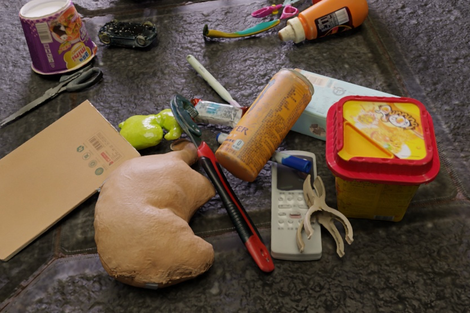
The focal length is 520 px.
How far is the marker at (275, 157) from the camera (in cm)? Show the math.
Edge pixels: (217, 135), (311, 168)
Actual size across the line of sight ≈ 13.0 cm
Size in the image = sqrt((311 - 217)^2 + (168 - 135)^2) = 100 px
Distance from the camera = focal length * actual size / size in the image = 520 * 13.0 / 100 = 67.6 cm
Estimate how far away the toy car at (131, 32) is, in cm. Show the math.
Edge pixels: (98, 32), (156, 35)
Actual size across the line of sight ≈ 10.0 cm
Size in the image = sqrt((156 - 98)^2 + (35 - 32)^2) = 58 px
Distance from the camera = focal length * actual size / size in the image = 520 * 10.0 / 58 = 89.7 cm
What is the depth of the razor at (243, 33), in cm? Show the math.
Edge pixels: (203, 29), (278, 24)
Actual size across the line of sight ≈ 12.8 cm
Size in the image = sqrt((278 - 203)^2 + (29 - 24)^2) = 75 px
Distance from the camera = focal length * actual size / size in the image = 520 * 12.8 / 75 = 88.7 cm
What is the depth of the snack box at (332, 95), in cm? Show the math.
Edge pixels: (295, 68), (398, 97)
Actual size across the line of sight ≈ 14.6 cm
Size in the image = sqrt((398 - 295)^2 + (97 - 68)^2) = 107 px
Distance from the camera = focal length * actual size / size in the image = 520 * 14.6 / 107 = 71.0 cm
